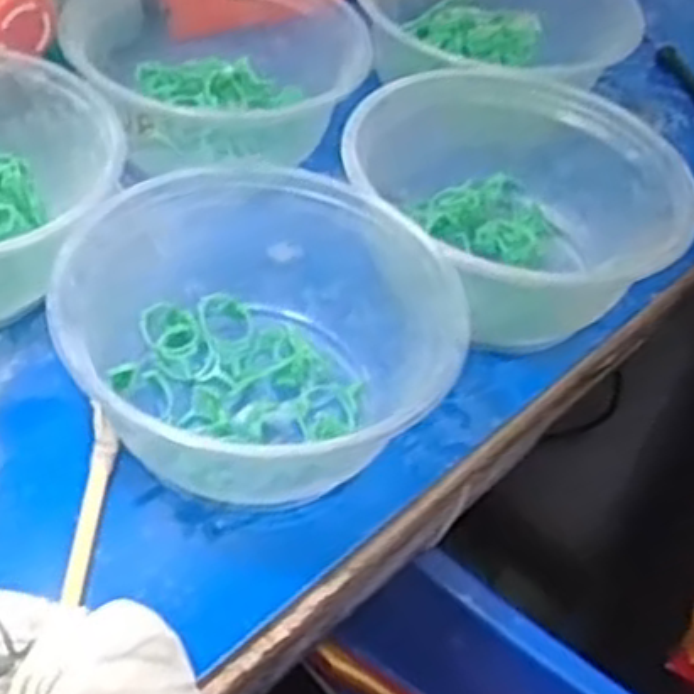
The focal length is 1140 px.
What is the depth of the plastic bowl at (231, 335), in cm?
40.7
